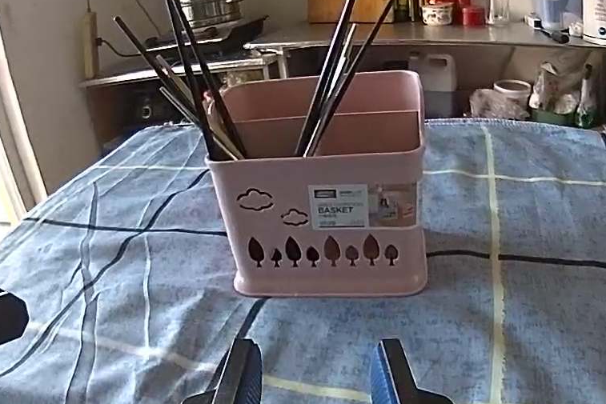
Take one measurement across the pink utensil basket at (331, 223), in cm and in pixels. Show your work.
Physical span ≈ 13.9 cm
Opposite edges: (215, 186), (421, 182)
Apparent span = √((421 - 215)² + (186 - 182)²) = 206 px
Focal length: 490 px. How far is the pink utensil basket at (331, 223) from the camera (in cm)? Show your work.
Depth = focal length · physical span / apparent span = 490 · 13.9 / 206 = 33.1 cm
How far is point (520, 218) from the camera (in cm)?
41.5
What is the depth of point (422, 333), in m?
0.312
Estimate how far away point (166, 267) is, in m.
0.420
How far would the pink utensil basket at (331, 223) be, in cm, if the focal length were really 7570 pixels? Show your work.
Depth = focal length · physical span / apparent span = 7570 · 13.9 / 206 = 510.8 cm
